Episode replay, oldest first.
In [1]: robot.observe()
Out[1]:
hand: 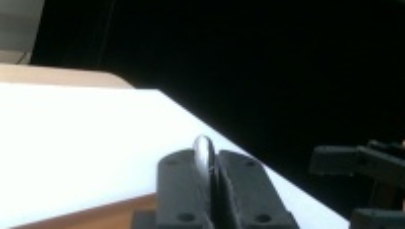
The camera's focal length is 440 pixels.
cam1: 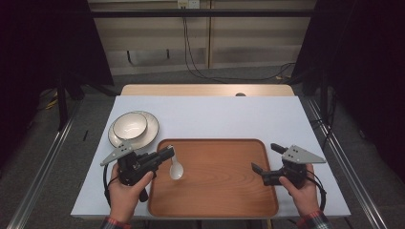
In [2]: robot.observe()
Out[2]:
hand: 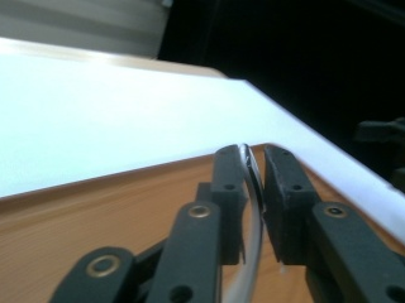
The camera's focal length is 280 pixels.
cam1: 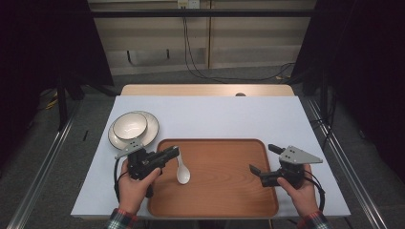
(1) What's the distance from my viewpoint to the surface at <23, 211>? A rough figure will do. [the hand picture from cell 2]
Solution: About 0.2 m
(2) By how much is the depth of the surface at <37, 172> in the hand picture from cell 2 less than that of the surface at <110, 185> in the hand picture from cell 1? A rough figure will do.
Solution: 0.2 m
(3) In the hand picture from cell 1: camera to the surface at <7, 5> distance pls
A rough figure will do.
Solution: About 1.6 m
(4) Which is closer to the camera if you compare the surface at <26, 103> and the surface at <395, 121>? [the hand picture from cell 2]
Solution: The surface at <26, 103>
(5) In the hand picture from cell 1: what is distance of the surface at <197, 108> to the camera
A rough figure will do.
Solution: About 1.5 m
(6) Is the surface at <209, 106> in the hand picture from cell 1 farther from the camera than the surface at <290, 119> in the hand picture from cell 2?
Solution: Yes
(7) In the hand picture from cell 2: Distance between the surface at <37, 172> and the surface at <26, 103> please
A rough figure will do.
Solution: About 0.1 m
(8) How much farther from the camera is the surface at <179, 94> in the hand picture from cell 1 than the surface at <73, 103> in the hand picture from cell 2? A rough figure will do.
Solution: 1.3 m
